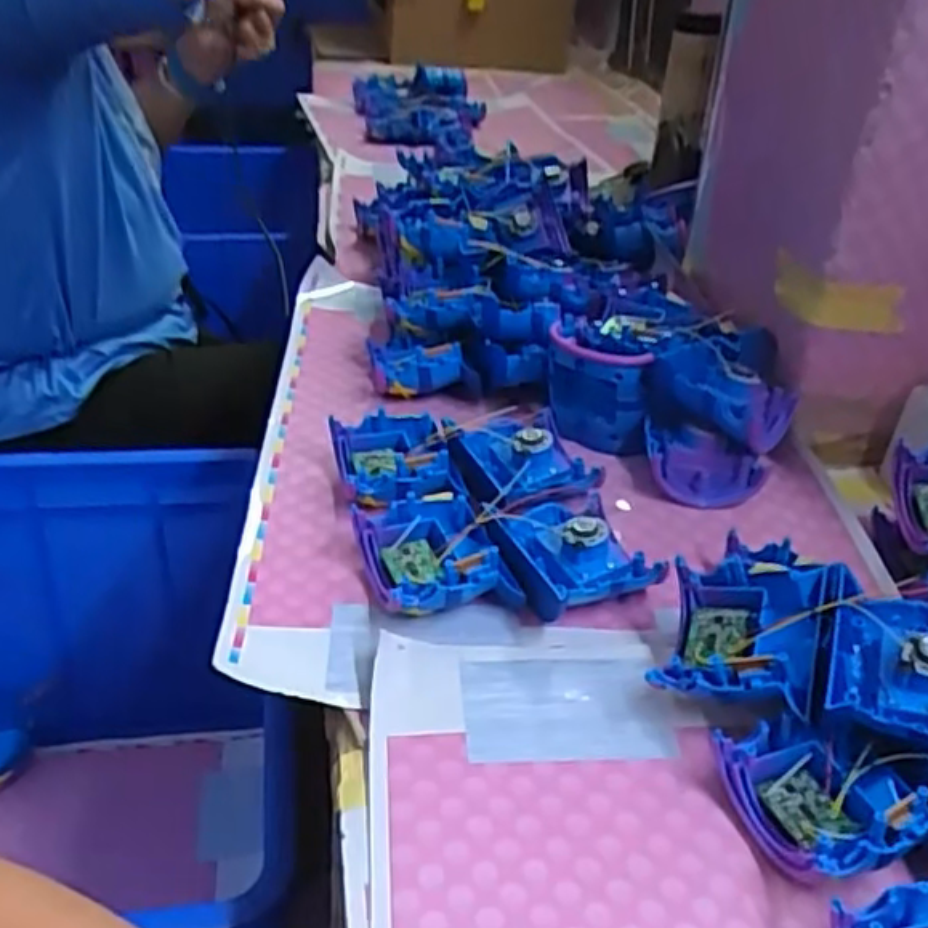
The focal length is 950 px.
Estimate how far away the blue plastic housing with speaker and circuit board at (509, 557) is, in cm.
57.3
